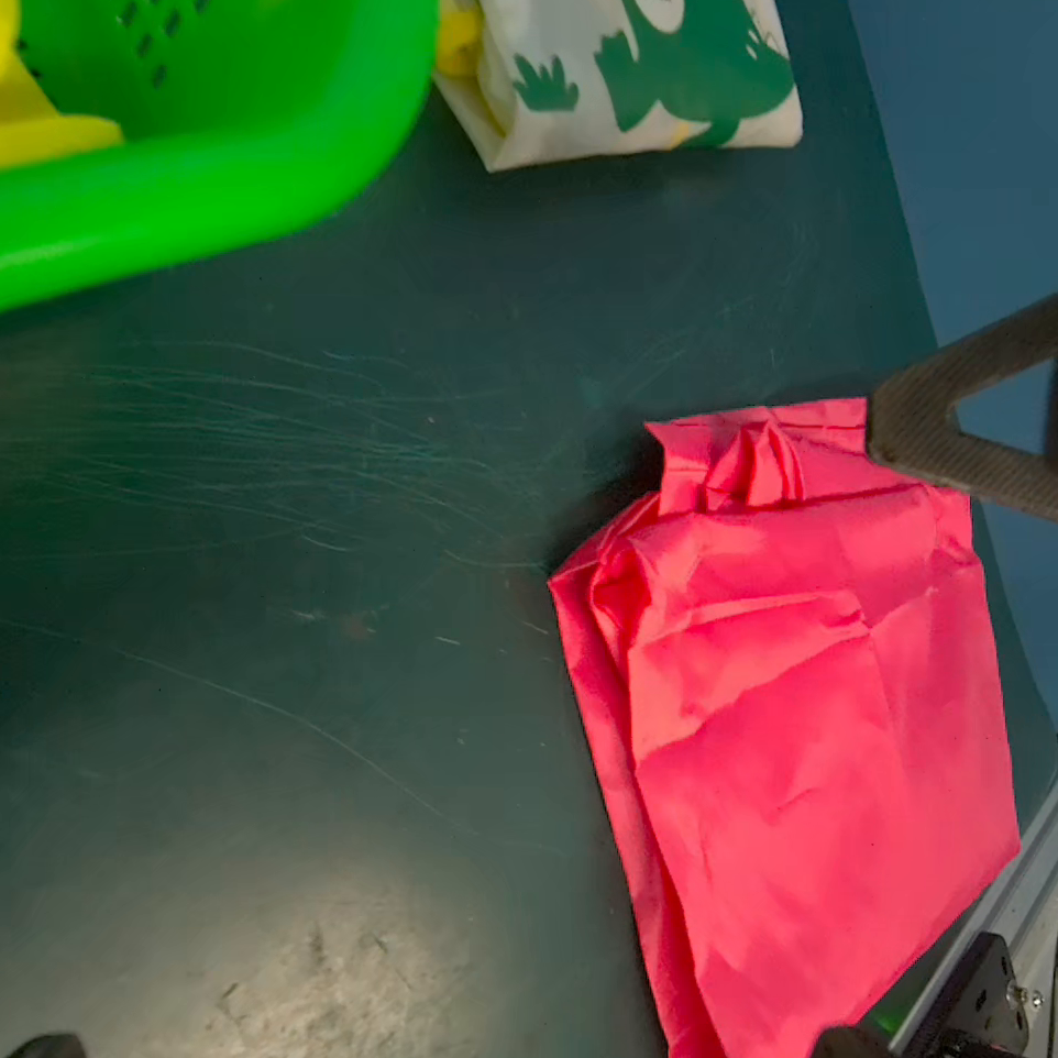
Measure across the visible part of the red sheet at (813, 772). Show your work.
Real size ≈ 25.0 cm
Endpoints: (728, 414), (869, 1008)
Size in the image = √((869 - 728)² + (1008 - 414)²) = 611 px
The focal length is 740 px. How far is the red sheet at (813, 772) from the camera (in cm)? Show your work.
Depth = focal length · real size / size in the image = 740 · 25.0 / 611 = 30.3 cm
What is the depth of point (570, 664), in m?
0.270
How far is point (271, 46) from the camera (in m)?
0.141
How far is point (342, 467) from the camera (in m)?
0.225
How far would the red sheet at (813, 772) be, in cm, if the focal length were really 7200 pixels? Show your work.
Depth = focal length · real size / size in the image = 7200 · 25.0 / 611 = 294.6 cm
